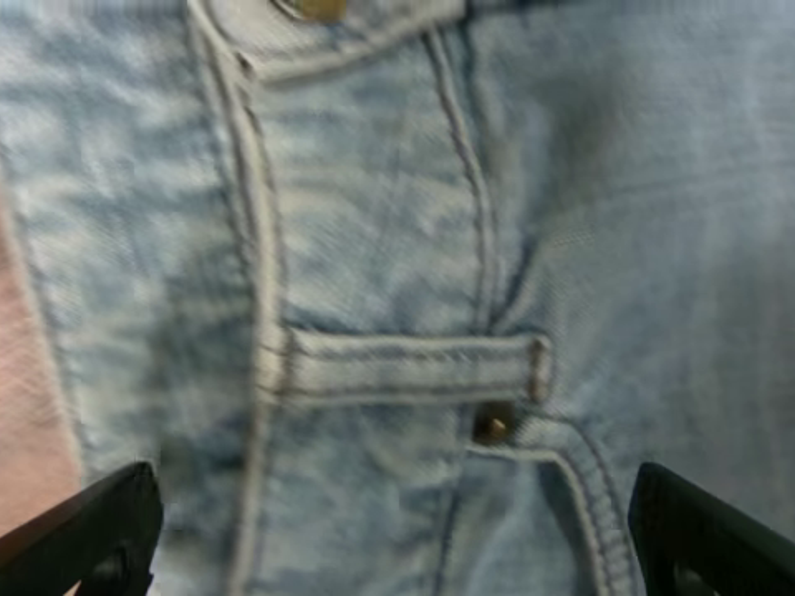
Determine if the end effector, advanced 0.01 m along its pointing direction, would still be short of the copper rivet at (494,424).
Answer:
Yes
Does the ray from the fingers go within 0.05 m of the copper rivet at (494,424)?
Answer:
Yes
